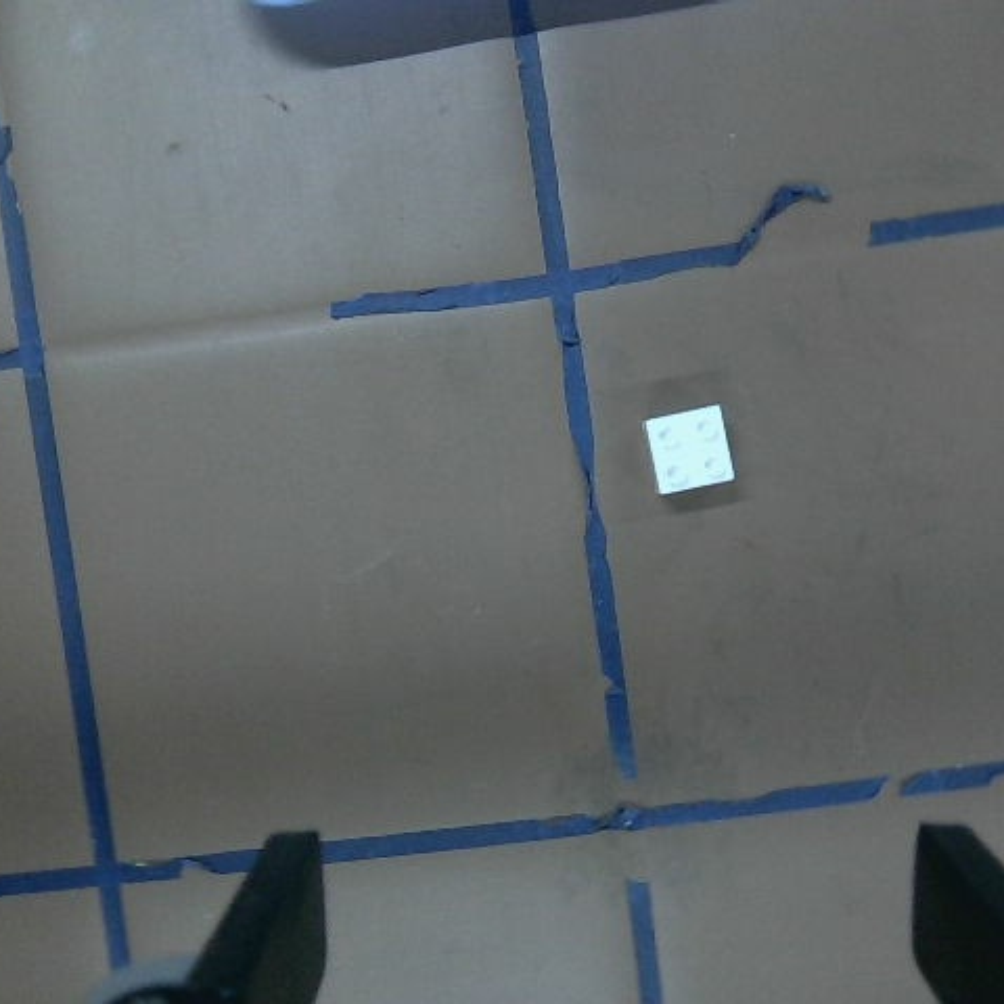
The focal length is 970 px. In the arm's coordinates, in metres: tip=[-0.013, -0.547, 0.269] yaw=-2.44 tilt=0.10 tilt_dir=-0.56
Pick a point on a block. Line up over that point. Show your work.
Block: pixel (695, 448)
Going straight down, the gripper lands at: (591, 635)
Offset right in the image: about 0.044 m
Offset up in the image: about 0.082 m
Image right, in the arm's axes = (cos(yaw), sin(yaw)) = (cos(-2.44), sin(-2.44)) = (-0.764, -0.645)
Image up, in the arm's axes = (-sin(yaw), cos(yaw)) = (0.645, -0.764)
Move = offset right * image right + offset up * image up = 0.044 * (-0.764, -0.645) + 0.082 * (0.645, -0.764) = (0.019, -0.091) m
Target = tip + move = (-0.013, -0.547) + (0.019, -0.091) = (0.006, -0.638) m
Length of the move = sqrt(0.019^2 + (-0.091)^2) = 0.093 m
Lined up before moving (within 0.02 m)? 0.093 >= 0.02, so no
